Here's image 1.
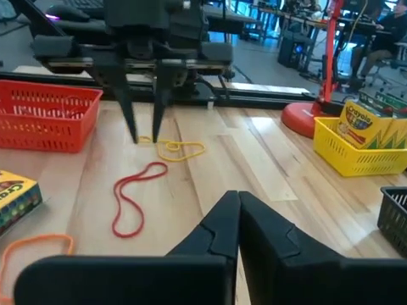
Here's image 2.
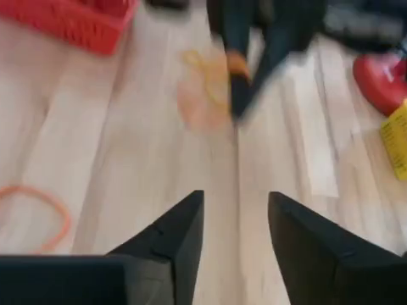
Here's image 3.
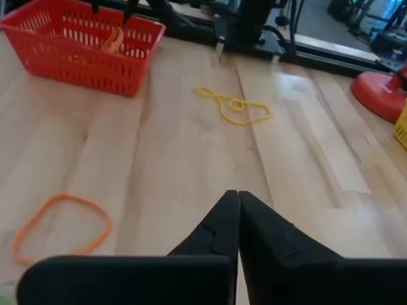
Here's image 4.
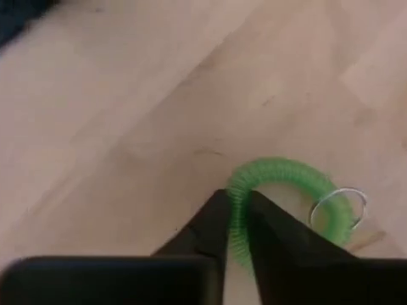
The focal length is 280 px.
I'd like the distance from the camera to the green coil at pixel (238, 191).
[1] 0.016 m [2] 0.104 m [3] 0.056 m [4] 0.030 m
[2] 0.104 m
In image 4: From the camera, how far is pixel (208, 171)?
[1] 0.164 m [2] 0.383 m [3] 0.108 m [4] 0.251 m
[3] 0.108 m
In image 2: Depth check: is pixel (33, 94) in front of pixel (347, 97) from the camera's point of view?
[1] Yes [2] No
[1] Yes
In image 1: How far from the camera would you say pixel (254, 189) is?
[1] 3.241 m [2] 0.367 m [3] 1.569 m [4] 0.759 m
[2] 0.367 m
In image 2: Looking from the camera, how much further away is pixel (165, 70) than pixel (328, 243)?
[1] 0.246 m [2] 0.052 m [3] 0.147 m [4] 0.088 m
[1] 0.246 m
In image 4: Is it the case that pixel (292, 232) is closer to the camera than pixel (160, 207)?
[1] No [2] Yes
[2] Yes
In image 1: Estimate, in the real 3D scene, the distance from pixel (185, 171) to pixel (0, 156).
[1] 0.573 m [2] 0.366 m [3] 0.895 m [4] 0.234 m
[4] 0.234 m
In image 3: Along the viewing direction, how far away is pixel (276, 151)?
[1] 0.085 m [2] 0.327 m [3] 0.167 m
[2] 0.327 m
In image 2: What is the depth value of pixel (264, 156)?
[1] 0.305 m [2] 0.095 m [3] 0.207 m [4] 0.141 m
[1] 0.305 m
